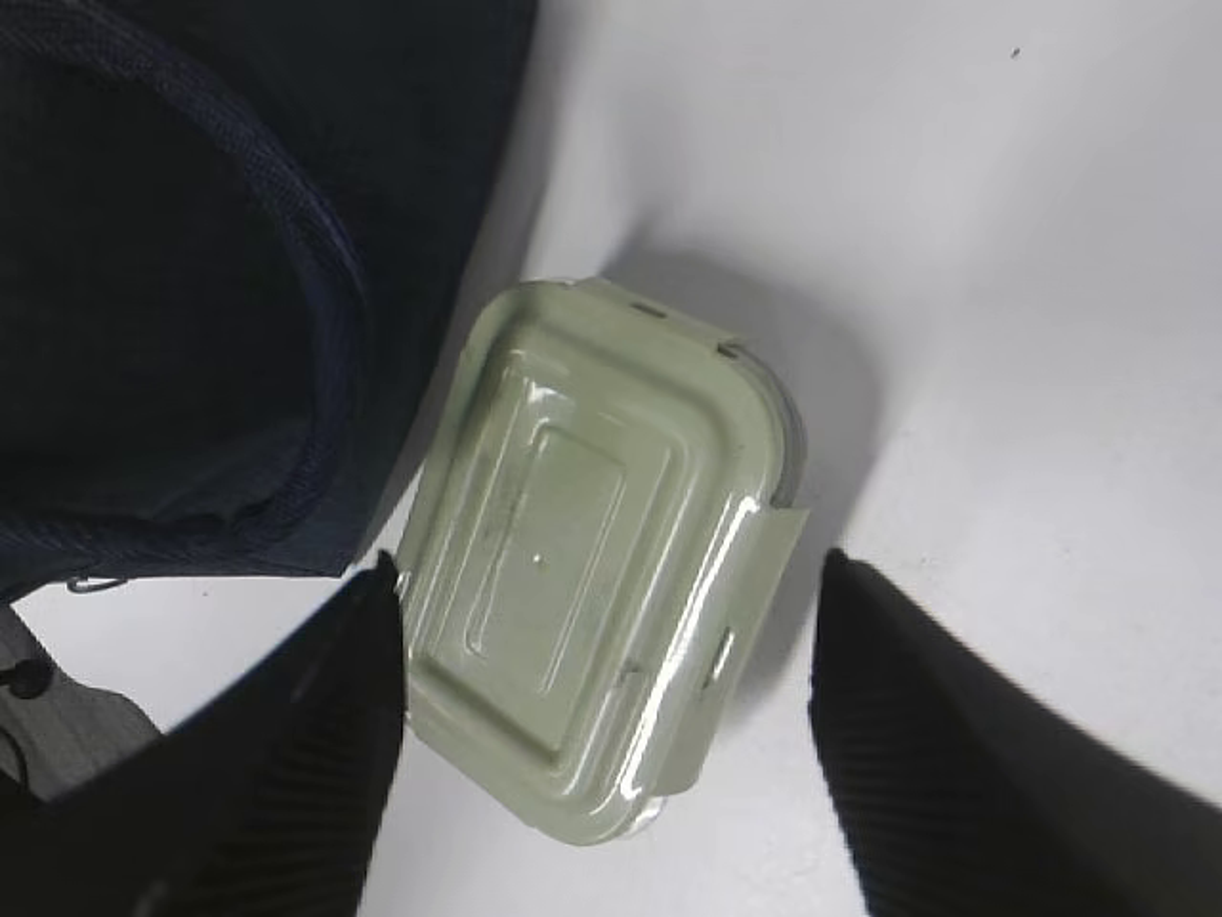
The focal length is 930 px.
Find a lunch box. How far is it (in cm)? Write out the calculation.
Location: (556, 518)
Endpoints: (483, 787), (688, 313)
Size in pixels = √((688 - 483)² + (787 - 313)²) = 516 px
Actual size ≈ 14.7 cm
Distance from the camera = focal length × actual size / size in pixels = 930 × 14.7 / 516 = 26.5 cm
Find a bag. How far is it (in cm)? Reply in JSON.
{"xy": [174, 287], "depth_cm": 22.4}
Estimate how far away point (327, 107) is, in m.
0.248
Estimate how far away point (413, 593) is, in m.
0.281
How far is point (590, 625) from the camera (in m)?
0.248
